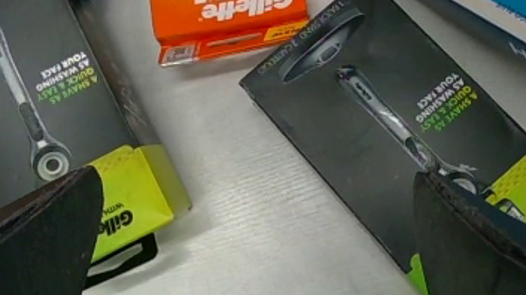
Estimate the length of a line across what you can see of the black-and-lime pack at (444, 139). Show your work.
Actual size ≈ 9.5 cm
Opposite edges: (357, 216), (491, 98)
Apparent size = √((491 - 357)² + (216 - 98)²) = 179 px
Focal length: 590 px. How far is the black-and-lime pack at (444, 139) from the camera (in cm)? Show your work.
Depth = focal length × actual size / apparent size = 590 × 9.5 / 179 = 31.3 cm
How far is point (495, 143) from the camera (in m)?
0.306
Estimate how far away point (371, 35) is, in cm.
32.6
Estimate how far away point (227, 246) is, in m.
0.363
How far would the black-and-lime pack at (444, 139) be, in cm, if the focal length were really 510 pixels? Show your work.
Depth = focal length × actual size / apparent size = 510 × 9.5 / 179 = 27.1 cm
